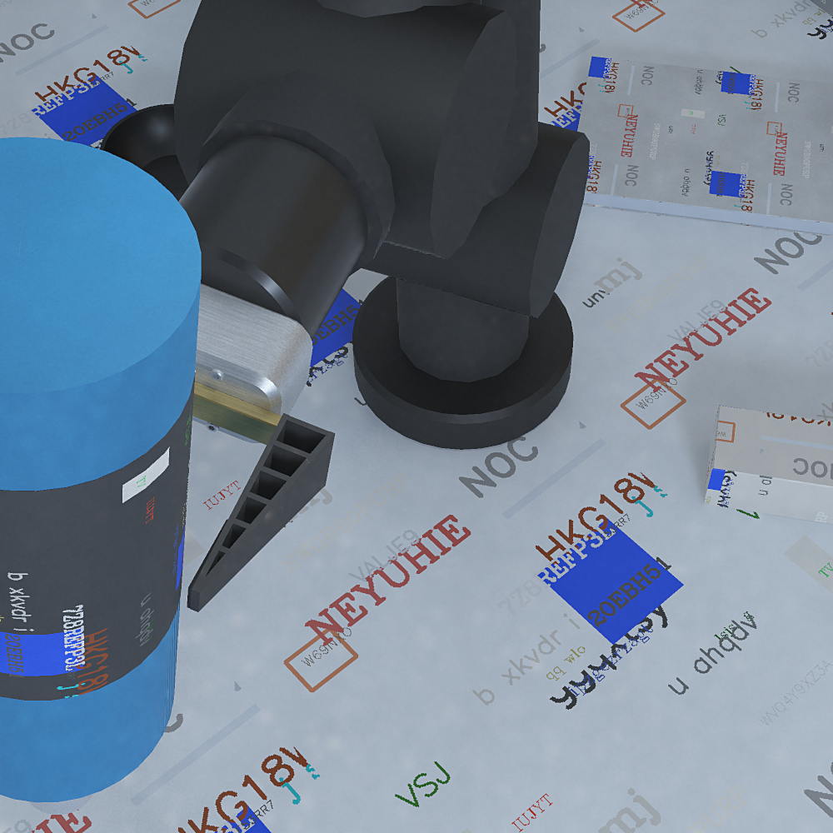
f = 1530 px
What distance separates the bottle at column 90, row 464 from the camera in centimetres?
~38.8 cm.
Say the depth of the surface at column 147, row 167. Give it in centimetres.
~111.9 cm.
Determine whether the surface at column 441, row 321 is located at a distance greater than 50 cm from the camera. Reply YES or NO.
YES.
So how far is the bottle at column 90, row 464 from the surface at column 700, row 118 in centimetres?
~82.7 cm.
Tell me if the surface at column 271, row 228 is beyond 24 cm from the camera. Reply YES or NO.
YES.
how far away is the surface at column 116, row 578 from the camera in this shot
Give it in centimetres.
~43.8 cm.
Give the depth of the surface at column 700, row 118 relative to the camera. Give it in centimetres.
~112.6 cm.
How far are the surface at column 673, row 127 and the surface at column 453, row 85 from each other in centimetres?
~54.6 cm.
